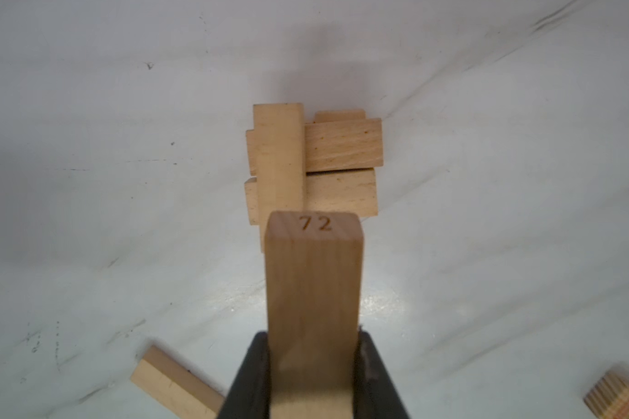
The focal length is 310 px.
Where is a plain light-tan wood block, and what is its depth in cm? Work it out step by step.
Position in the image: (312, 241)
Edges: (268, 333), (357, 336)
Span in pixels = sqrt((357 - 268)**2 + (336 - 333)**2) = 89 px
Real span ~ 2.3 cm
Distance = focal length * real span / span in pixels = 310 * 2.3 / 89 = 8.0 cm
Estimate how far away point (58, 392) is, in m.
0.277
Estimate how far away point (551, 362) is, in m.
0.221
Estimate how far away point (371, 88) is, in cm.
20.2
